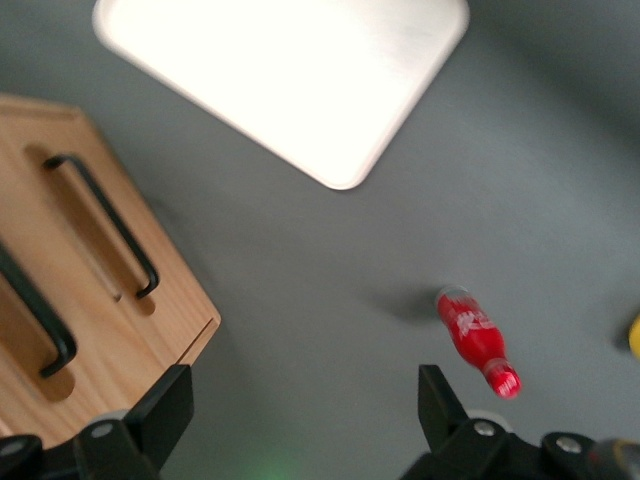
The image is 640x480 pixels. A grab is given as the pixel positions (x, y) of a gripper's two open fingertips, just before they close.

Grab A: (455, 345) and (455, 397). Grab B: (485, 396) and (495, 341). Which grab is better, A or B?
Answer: B

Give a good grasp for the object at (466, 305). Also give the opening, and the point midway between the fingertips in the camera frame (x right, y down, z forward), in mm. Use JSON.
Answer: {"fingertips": [[475, 383], [510, 349]], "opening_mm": 51, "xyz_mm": [173, 130, 394]}

